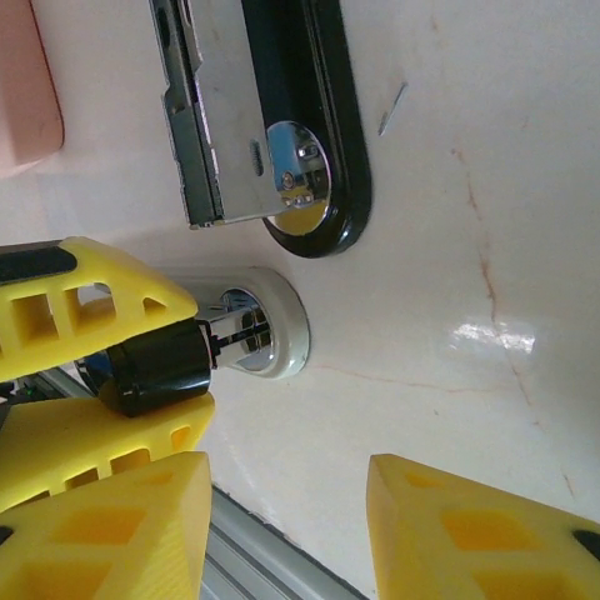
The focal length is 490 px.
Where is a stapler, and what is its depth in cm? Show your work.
Location: (261, 99)
Edges: (171, 139), (357, 108)
Size in pixels = √((357 − 171)² + (139 − 108)²) = 189 px
Real size ≈ 4.3 cm
Distance = focal length × real size ÷ size in pixels = 490 × 4.3 ÷ 189 = 11.1 cm
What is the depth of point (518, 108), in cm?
8.7
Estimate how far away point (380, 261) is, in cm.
12.1
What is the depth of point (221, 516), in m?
0.245
